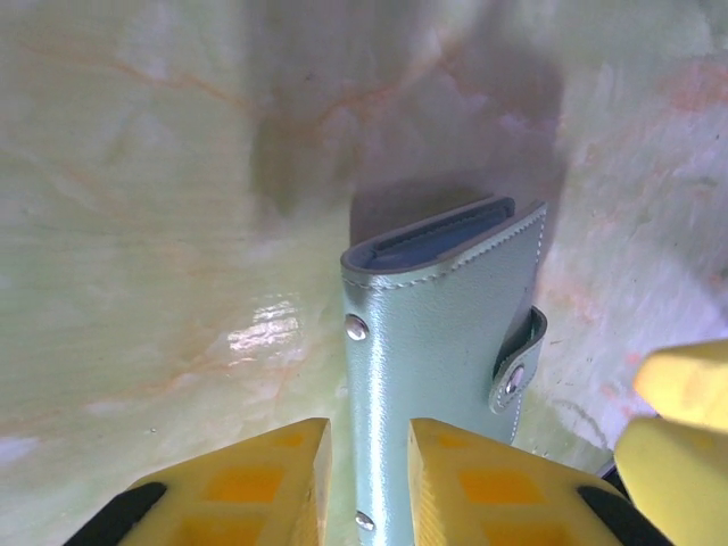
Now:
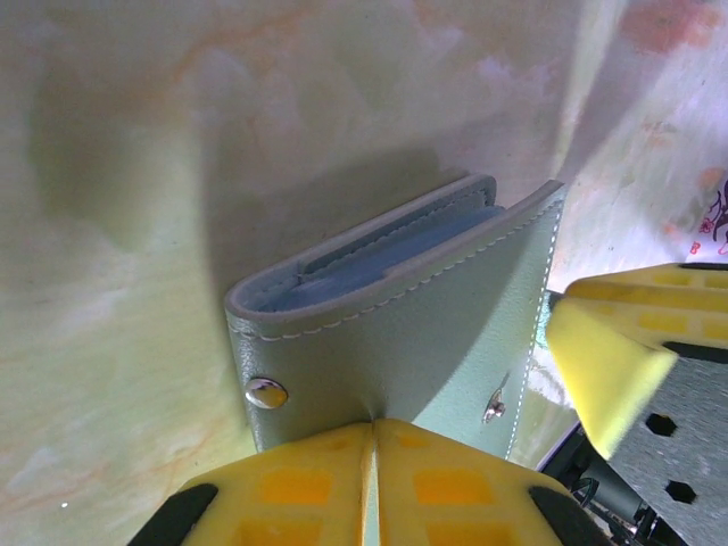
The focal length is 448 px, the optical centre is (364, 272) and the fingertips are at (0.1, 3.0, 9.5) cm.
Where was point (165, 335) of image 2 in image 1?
[295, 275]
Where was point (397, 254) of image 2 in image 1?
[441, 244]
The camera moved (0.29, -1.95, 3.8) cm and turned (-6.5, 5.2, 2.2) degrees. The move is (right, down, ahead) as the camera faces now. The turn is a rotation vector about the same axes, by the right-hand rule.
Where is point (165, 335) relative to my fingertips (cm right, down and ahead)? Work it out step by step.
Same point in image 1: (295, 275)
Lens distortion: small
Corrected for the turn = (295, 275) rotated by (6.5, -5.2, -2.2) degrees = (251, 227)
Parallax in y = 227 - 335 = -108 px
Pixels from centre = 227 - 272 = -45 px
Depth = (focal length * move down - pixels from centre * move ahead) / parallax = (448 * (-1.95) - (-45) * 3.8) / (-108) = (-873.6 - (-171)) / (-108) = -702.6 / (-108) = 6.5 cm
Right of the camera = (x - centre x) * depth / focal length = (165 - 364) * 6.5 / 448 = -2.9 cm
Down from the camera = (y - centre y) * depth / focal length = (335 - 272) * 6.5 / 448 = 0.9 cm
From the fingertips = (right, down, depth) - fingertips = (-2.9, 0.9, 6.5) - (0.1, 3.0, 9.5) = (-3.0, -2.1, -3.0) cm
Between the fingers? no
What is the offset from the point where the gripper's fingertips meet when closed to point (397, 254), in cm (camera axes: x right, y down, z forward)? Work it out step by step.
Same point in image 1: (441, 244)
Lens distortion: small
Corrected for the turn = (441, 244) rotated by (6.5, -5.2, -2.2) degrees = (398, 191)
Parallax in y = 191 - 254 = -63 px
Pixels from centre = 191 - 272 = -81 px
Depth = (focal length * move down - pixels from centre * move ahead) / parallax = (448 * (-1.95) - (-81) * 3.8) / (-63) = (-873.6 - (-307.8)) / (-63) = -565.8 / (-63) = 9.0 cm
Right of the camera = (x - centre x) * depth / focal length = (397 - 364) * 9.0 / 448 = 0.7 cm
Down from the camera = (y - centre y) * depth / focal length = (254 - 272) * 9.0 / 448 = -0.4 cm
From the fingertips = (right, down, depth) - fingertips = (0.7, -0.4, 9.0) - (0.1, 3.0, 9.5) = (0.6, -3.4, -0.5) cm
Between the fingers? no
